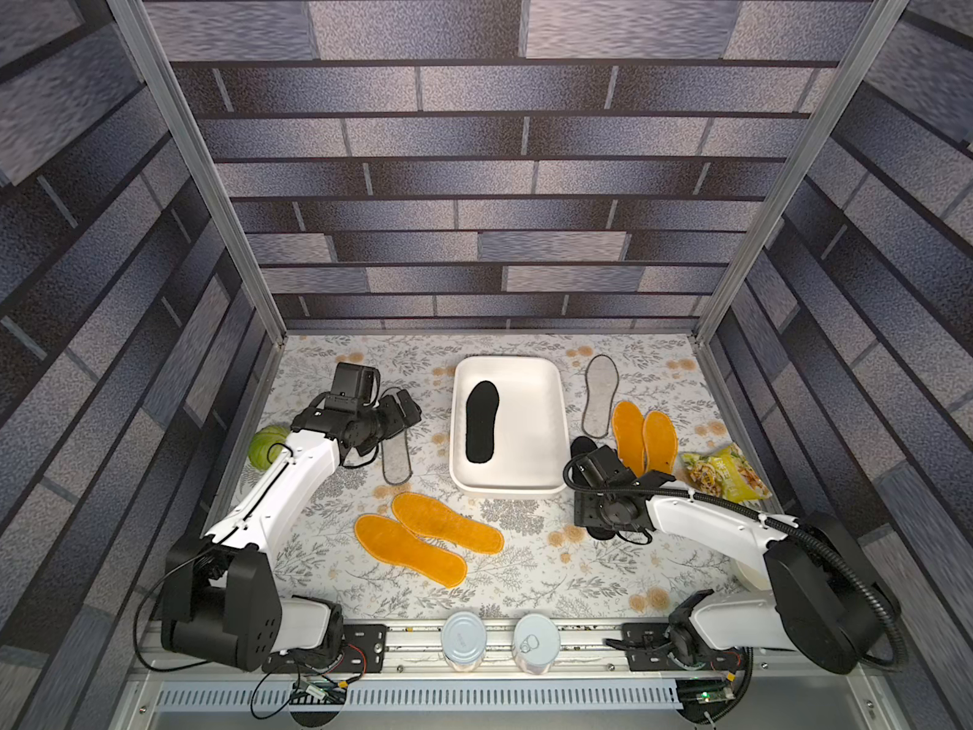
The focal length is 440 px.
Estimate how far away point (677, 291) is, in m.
1.181
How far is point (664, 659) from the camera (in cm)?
74.2
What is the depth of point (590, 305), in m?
1.218
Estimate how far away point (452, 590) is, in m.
0.817
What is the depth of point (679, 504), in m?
0.586
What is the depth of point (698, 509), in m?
0.563
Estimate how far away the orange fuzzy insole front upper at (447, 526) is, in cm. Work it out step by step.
Opposite edges: (392, 504), (502, 547)
True span: about 23.8 cm
Apparent span = sqrt((502 - 392)^2 + (547 - 504)^2) = 118 px
Distance = focal length * true span / apparent span = 440 * 23.8 / 118 = 88.7 cm
